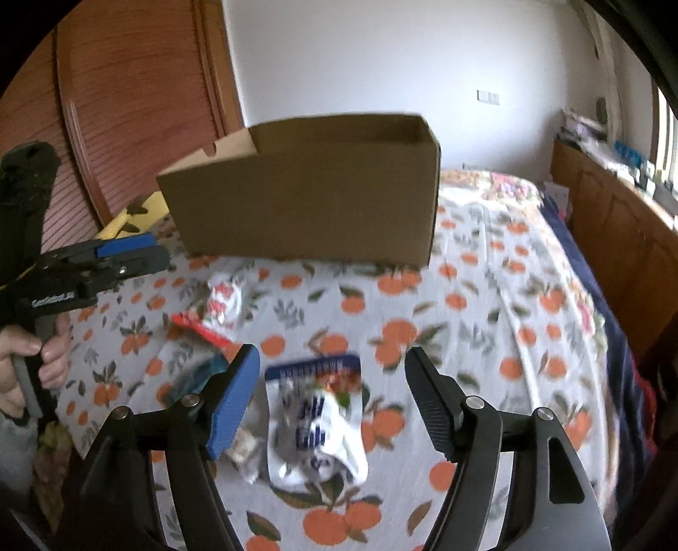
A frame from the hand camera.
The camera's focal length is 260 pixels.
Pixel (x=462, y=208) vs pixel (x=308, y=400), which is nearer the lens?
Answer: pixel (x=308, y=400)
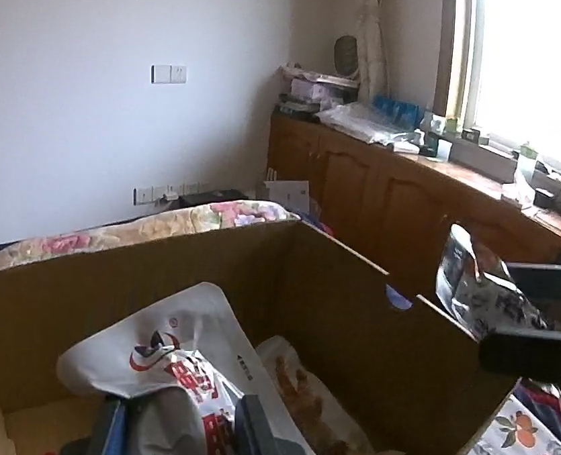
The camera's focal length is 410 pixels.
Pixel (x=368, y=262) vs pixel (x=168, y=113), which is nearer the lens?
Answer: pixel (x=368, y=262)
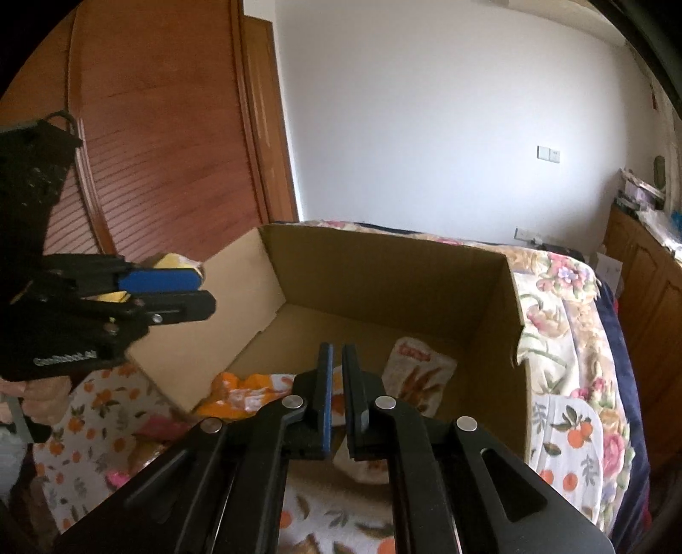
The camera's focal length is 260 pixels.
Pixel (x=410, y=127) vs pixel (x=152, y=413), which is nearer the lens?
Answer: pixel (x=152, y=413)
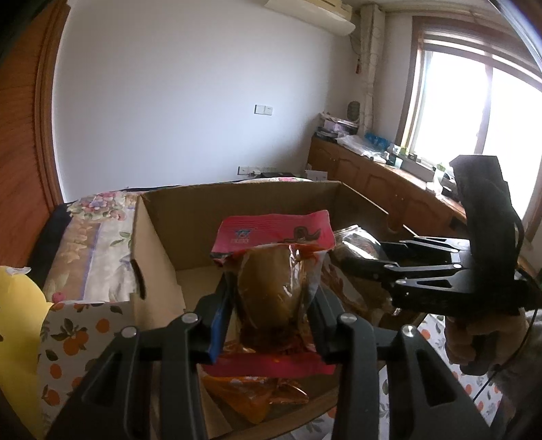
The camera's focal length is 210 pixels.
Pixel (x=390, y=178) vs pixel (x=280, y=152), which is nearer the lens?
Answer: pixel (x=390, y=178)
